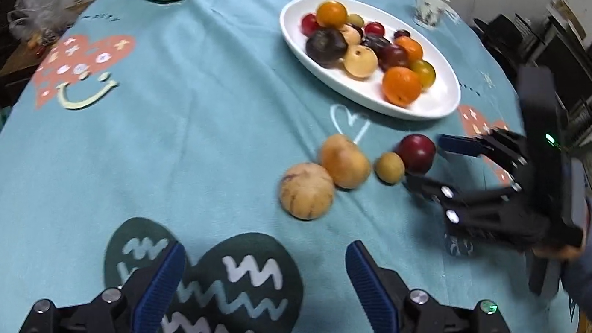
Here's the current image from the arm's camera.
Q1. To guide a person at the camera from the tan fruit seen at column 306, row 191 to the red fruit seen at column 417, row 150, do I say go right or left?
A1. Right

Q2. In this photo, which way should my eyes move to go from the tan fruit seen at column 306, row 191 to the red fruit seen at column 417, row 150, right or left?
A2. Right

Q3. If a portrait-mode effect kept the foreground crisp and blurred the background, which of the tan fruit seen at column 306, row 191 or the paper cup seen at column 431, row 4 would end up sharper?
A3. The tan fruit

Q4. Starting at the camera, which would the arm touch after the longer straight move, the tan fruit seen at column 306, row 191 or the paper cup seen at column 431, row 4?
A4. The paper cup

